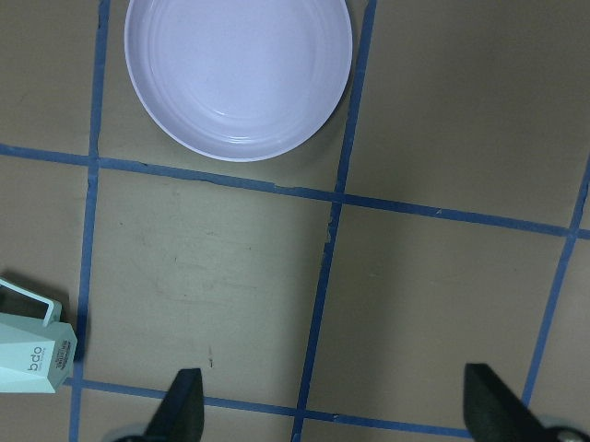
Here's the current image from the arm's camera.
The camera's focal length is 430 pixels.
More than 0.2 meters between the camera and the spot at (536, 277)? yes
